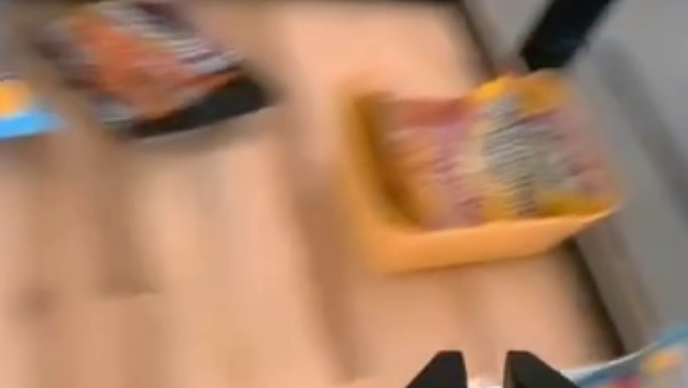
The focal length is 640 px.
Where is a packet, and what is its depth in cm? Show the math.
Position in the image: (164, 80)
Edge pixels: (98, 116), (197, 30)
Apparent size = √((197 − 98)² + (116 − 30)²) = 131 px
Actual size ≈ 9.9 cm
Depth = focal length × actual size ÷ apparent size = 640 × 9.9 ÷ 131 = 48.4 cm
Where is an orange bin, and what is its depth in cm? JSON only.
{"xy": [406, 247], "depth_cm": 44.6}
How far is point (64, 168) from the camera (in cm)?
43.8
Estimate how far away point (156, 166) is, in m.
0.464
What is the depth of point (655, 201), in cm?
197.4
